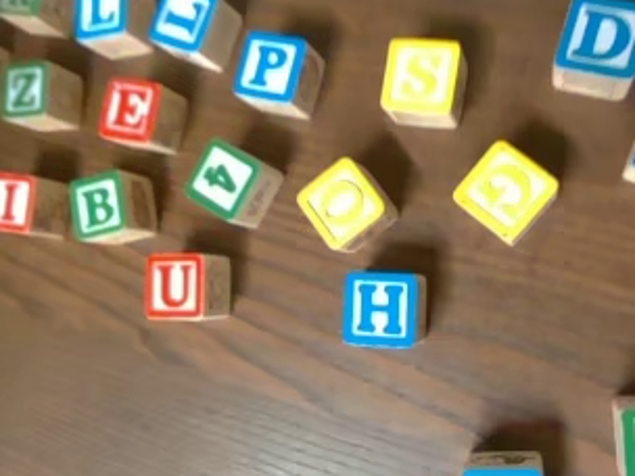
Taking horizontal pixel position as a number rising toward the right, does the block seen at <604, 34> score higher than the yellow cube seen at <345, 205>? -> yes
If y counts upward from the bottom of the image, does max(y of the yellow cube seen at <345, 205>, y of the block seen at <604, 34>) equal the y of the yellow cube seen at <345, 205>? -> no
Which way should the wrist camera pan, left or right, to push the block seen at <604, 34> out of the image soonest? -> left
